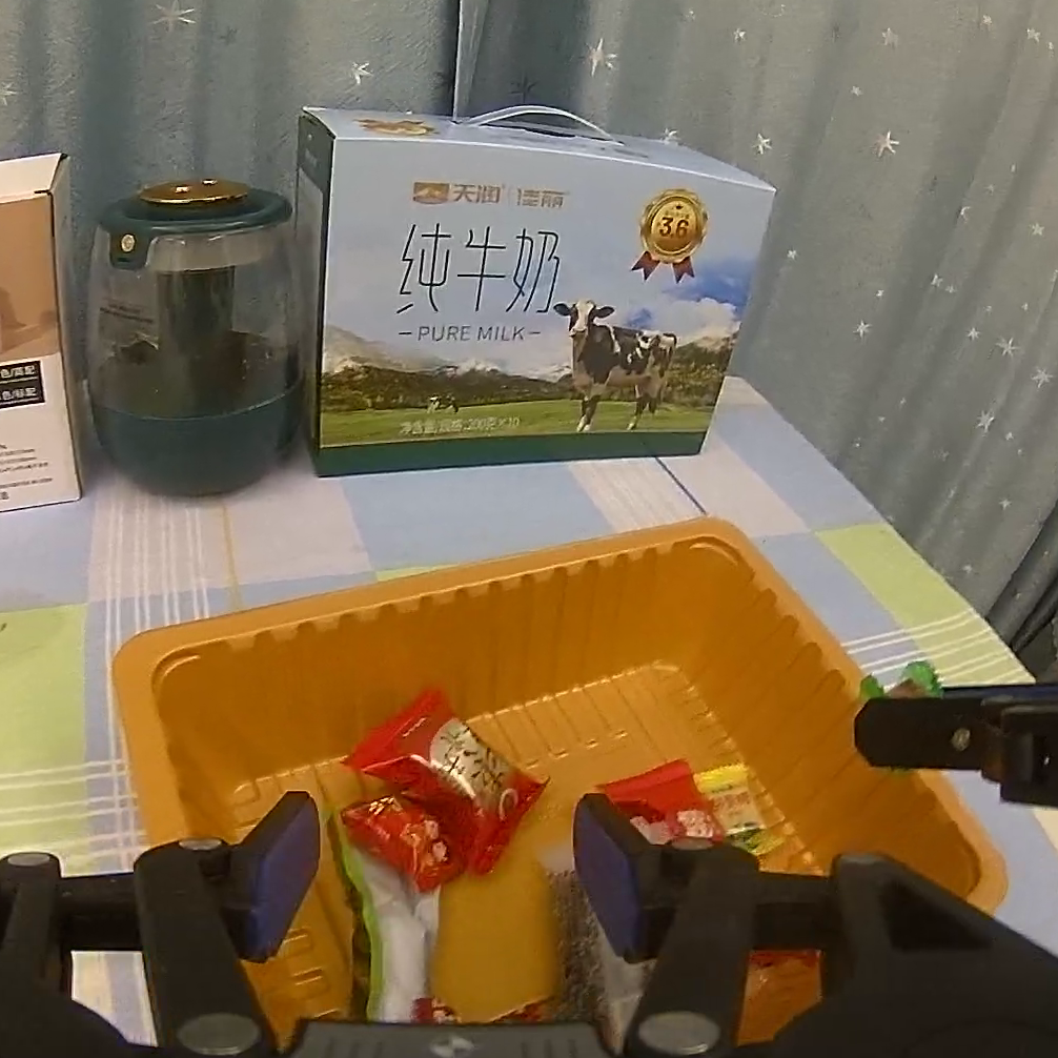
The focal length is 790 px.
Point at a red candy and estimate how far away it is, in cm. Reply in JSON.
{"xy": [420, 752], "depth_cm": 27.4}
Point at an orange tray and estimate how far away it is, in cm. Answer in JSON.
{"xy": [613, 657], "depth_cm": 35.0}
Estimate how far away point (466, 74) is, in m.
0.44
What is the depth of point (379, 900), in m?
0.24
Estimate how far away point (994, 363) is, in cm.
84.6
